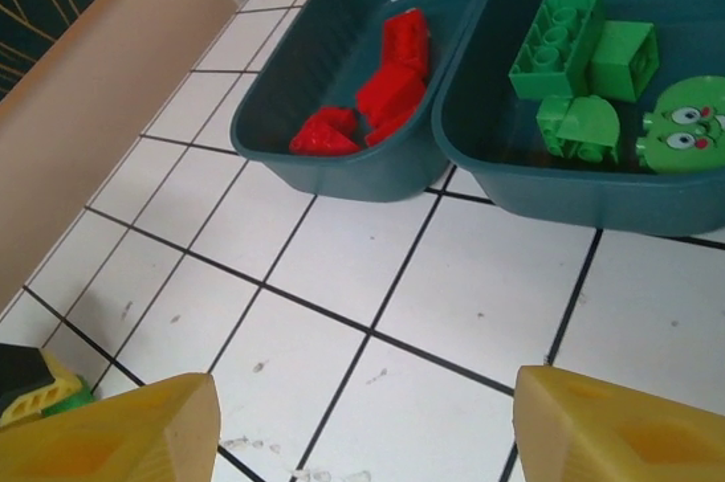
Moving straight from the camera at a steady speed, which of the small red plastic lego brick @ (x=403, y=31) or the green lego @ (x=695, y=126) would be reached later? the small red plastic lego brick
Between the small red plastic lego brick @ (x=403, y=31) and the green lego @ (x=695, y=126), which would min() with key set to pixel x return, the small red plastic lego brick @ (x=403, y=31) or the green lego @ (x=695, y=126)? the small red plastic lego brick
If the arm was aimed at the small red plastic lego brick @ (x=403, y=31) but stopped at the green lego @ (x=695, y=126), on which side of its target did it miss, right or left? right
